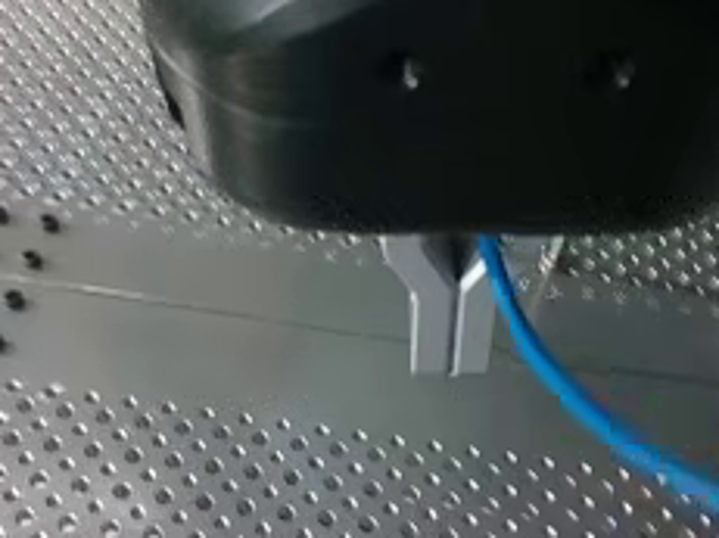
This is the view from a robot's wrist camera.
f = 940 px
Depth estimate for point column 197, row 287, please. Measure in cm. roughly 55.0 cm
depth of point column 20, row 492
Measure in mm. roughly 453 mm
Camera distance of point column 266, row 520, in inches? roughly 17.9 in
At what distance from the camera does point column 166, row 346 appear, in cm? roughly 51.9 cm
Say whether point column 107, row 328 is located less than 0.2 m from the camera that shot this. no
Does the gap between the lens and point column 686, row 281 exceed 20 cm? yes
